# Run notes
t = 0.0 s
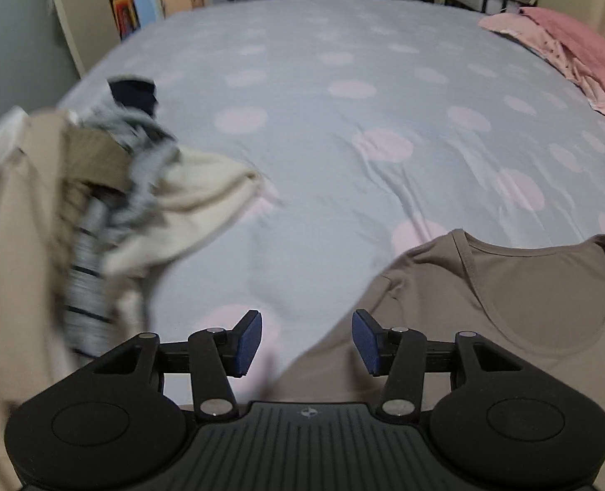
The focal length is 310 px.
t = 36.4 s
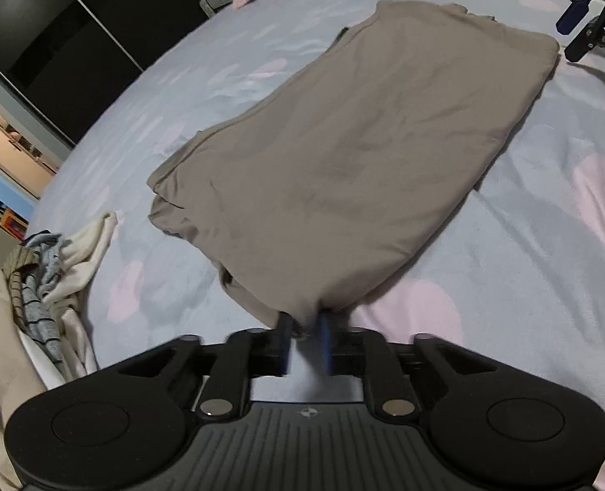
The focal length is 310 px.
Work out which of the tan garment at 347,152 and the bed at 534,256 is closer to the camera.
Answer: the bed
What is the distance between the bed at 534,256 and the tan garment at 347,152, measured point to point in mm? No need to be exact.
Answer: about 144 millimetres
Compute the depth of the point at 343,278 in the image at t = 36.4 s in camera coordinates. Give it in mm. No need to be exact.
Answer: about 157 millimetres
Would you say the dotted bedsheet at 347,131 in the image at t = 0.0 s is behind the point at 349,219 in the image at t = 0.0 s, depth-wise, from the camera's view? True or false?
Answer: true
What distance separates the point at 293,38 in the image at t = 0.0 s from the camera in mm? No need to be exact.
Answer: about 593 millimetres
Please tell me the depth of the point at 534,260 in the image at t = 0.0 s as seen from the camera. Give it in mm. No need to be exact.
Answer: about 241 millimetres
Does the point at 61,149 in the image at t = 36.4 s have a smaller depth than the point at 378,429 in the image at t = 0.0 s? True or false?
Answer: false
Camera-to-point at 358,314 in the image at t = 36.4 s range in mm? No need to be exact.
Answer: about 164 millimetres
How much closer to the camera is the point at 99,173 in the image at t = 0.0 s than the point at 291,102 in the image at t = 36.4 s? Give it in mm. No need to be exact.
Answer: 107 millimetres
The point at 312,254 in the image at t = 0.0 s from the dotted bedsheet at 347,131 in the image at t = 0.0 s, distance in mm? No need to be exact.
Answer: about 183 millimetres
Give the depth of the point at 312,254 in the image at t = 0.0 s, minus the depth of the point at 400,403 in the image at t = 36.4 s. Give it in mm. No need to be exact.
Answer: 201 millimetres
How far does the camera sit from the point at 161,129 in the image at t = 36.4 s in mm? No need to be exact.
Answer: about 496 millimetres
